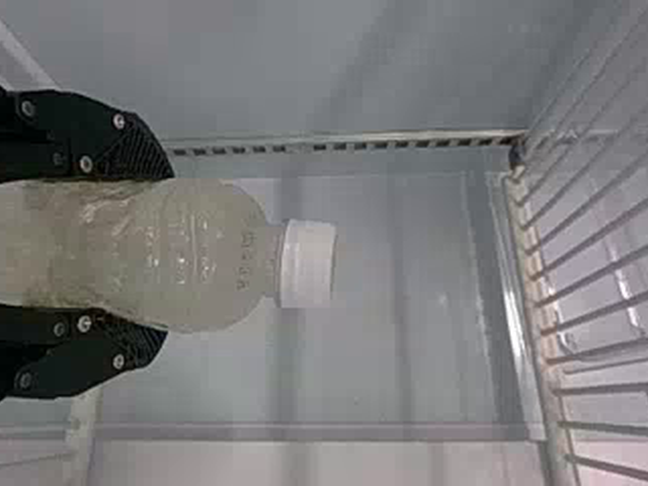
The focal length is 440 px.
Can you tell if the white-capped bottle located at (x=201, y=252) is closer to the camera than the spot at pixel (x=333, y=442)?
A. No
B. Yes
B. Yes
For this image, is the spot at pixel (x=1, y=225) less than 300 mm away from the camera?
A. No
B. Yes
B. Yes
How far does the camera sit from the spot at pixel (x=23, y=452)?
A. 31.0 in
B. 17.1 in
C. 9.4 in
C. 9.4 in
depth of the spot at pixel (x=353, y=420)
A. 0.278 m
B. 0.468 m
A. 0.278 m
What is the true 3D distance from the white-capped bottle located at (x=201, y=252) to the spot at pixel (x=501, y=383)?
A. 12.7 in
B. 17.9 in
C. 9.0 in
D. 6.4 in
C. 9.0 in
